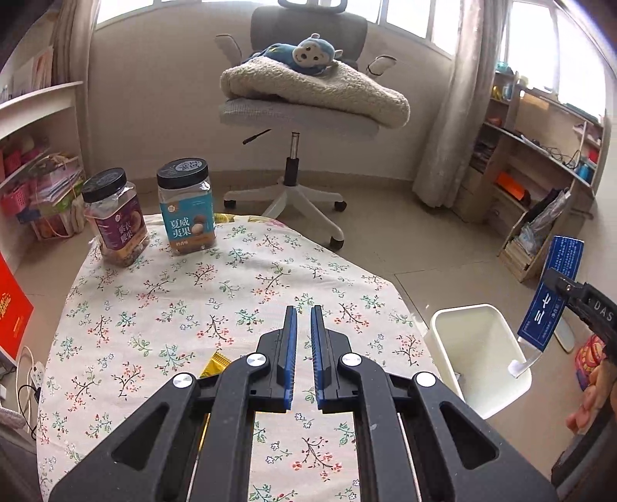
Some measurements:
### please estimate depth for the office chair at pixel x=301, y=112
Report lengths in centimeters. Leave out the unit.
54.2

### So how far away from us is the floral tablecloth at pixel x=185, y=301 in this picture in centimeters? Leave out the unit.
33.4

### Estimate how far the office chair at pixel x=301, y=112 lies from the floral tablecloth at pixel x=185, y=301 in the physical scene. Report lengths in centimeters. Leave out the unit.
52.3

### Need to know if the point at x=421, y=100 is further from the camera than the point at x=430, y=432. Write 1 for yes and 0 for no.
1

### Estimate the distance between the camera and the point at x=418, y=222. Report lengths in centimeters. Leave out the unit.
121.5

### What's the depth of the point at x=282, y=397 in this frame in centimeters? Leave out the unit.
6.2

